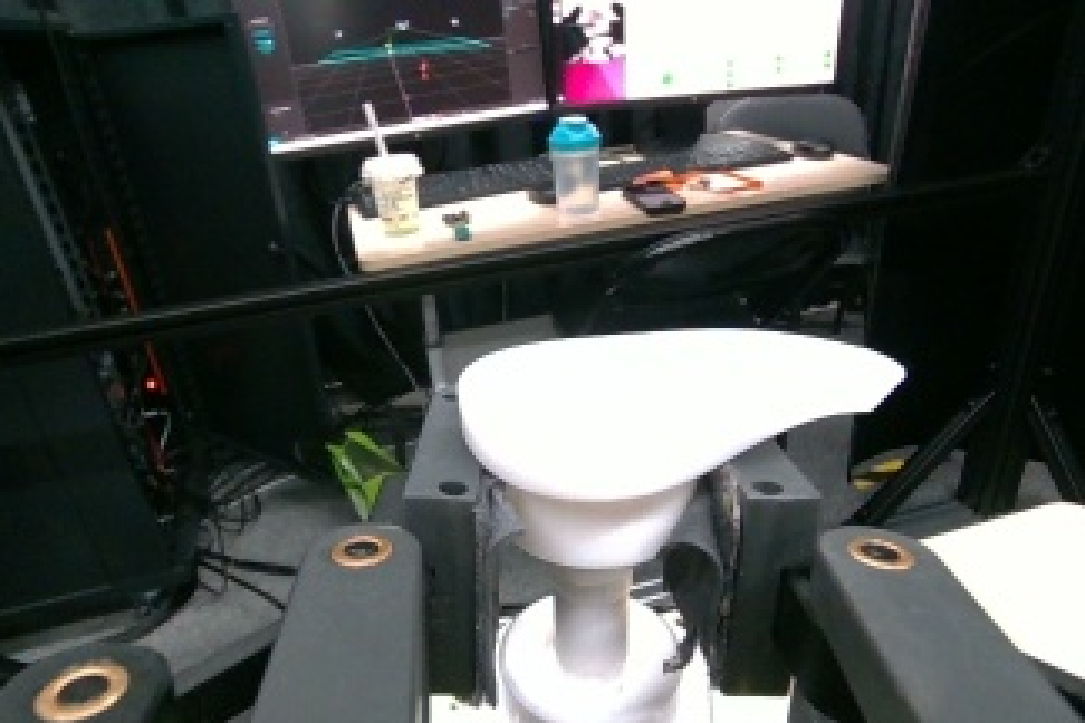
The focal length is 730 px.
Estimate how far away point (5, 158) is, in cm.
112.1
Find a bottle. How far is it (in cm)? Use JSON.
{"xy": [570, 135], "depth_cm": 119.5}
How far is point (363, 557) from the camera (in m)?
0.072
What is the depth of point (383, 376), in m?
2.149
